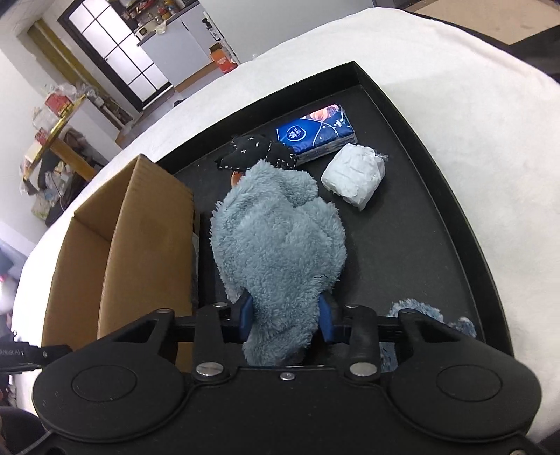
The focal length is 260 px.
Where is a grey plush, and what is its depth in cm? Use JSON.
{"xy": [280, 242], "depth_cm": 13.0}
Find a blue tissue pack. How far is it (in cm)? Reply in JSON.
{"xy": [315, 135], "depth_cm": 21.9}
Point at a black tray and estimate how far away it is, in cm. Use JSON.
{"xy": [466, 224], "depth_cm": 12.3}
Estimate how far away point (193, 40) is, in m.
1.835
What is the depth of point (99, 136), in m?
1.386
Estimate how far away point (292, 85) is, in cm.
26.1
